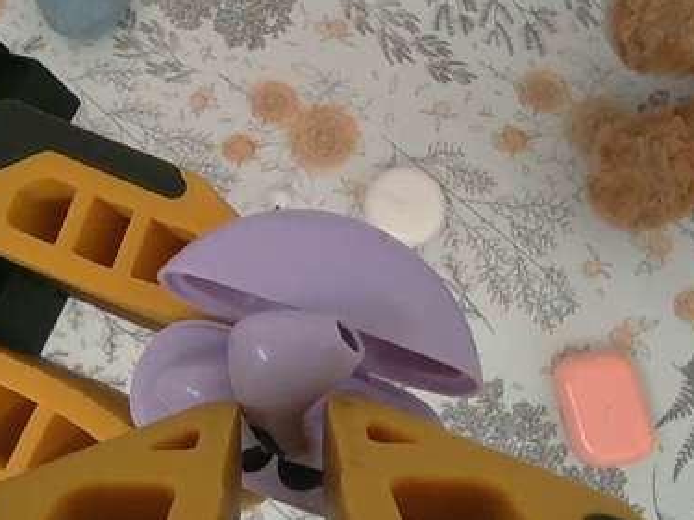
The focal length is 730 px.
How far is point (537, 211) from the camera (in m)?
0.445
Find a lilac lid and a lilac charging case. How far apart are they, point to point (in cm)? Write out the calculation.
Lilac lid: at (306, 260), depth ≈ 9.6 cm
Lilac charging case: at (322, 302), depth ≈ 9.4 cm
Offset in the image plane ≈ 0.6 cm
Depth offset = 9.6 - 9.4 = 0.2 cm
Total distance = sqrt(offset in the image plane^2 + depth offset^2) = sqrt(0.6^2 + 0.2^2) = 0.6 cm
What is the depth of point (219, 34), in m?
0.510
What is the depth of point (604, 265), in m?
0.430
